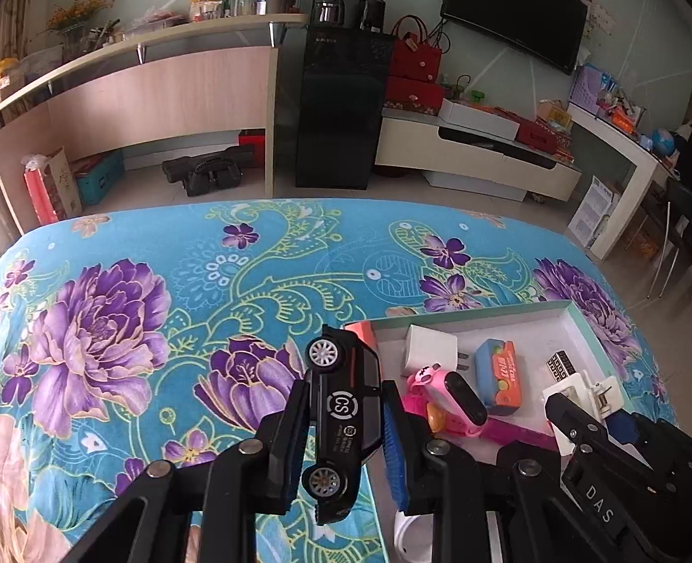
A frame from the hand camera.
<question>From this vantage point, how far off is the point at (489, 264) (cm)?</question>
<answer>That's 37.0 cm.</answer>
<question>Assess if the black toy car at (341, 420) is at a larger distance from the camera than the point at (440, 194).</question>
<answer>No</answer>
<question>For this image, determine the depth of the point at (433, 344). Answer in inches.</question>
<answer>9.6 in or so.</answer>
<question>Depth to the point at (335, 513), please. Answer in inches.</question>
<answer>About 3.3 in.</answer>
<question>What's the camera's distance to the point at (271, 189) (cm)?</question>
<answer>The depth is 101.6 cm.</answer>
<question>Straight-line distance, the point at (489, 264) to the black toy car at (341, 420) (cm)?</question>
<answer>About 34.2 cm, straight-line.</answer>
